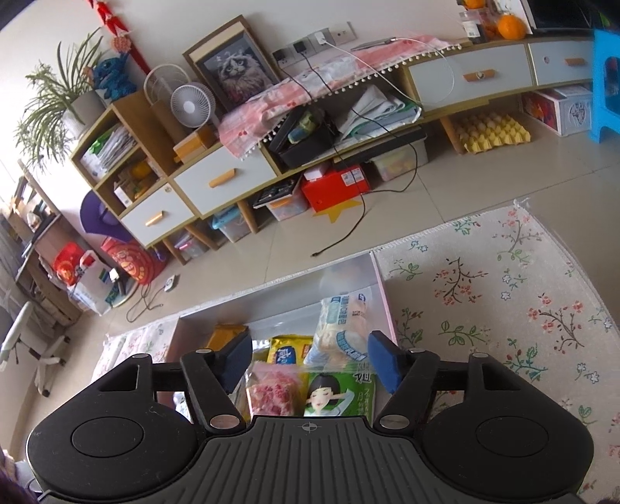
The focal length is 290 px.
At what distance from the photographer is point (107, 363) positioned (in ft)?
1.43

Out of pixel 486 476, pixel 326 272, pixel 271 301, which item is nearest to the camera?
pixel 486 476

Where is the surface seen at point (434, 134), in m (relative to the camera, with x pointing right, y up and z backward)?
(0.483, 0.519, -0.974)

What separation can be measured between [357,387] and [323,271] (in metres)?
0.13

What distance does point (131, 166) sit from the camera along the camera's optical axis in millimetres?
1089

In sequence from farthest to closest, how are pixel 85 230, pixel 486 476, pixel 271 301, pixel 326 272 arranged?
pixel 85 230 → pixel 271 301 → pixel 326 272 → pixel 486 476

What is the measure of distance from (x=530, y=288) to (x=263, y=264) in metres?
0.89

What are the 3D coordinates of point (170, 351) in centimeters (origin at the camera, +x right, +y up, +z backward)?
(-16.3, -9.7, -29.9)

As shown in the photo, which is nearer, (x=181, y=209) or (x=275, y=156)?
(x=275, y=156)

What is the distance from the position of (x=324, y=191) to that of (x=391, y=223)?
0.954 feet

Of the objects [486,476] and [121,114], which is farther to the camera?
[121,114]

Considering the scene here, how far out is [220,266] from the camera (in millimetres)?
1155

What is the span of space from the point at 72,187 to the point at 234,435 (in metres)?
1.90

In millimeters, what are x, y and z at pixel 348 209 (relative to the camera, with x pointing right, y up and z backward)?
(130, 200, -986)

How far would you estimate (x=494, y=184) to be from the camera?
28.92 inches

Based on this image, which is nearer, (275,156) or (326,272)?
(326,272)

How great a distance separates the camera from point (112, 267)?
4.996 feet

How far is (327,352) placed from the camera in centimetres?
20.3

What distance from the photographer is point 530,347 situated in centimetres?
17.0

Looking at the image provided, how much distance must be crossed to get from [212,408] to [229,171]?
1004 mm

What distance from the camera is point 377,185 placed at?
3.295ft

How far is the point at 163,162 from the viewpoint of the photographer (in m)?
0.96

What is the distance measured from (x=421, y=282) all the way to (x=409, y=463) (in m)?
0.24
